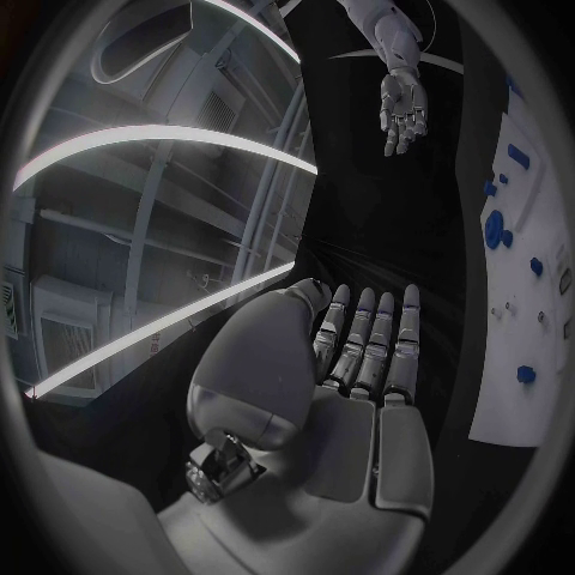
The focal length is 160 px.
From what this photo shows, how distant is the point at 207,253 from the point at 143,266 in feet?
3.128

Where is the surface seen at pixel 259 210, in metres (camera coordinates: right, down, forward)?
(-0.506, -1.069, 2.604)

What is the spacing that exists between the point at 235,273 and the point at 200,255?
1.984ft

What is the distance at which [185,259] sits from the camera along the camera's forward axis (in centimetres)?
210.6

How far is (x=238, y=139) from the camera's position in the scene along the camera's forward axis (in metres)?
1.254

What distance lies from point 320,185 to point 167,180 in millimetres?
1704

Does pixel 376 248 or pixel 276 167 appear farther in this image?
pixel 276 167

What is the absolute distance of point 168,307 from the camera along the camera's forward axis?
2.076 m

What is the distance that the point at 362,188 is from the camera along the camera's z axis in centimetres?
115.2

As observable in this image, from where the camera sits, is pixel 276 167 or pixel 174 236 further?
pixel 276 167

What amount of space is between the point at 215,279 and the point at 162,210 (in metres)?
1.226

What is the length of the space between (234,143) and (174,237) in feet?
4.092

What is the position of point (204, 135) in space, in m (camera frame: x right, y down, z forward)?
(-0.685, -0.990, 0.994)

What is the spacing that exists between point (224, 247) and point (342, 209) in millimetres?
1889

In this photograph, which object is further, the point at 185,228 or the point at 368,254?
the point at 185,228

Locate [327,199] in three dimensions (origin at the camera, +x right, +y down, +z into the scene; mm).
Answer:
(362, -688, 1447)

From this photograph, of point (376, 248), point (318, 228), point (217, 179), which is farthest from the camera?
point (217, 179)

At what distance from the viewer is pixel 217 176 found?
204.1 centimetres

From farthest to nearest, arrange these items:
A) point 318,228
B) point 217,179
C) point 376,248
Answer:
point 217,179
point 318,228
point 376,248

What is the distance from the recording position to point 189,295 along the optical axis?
90.84 inches

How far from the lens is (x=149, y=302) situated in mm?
1805

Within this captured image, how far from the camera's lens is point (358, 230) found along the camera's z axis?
1243mm

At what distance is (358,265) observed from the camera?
3.948 feet
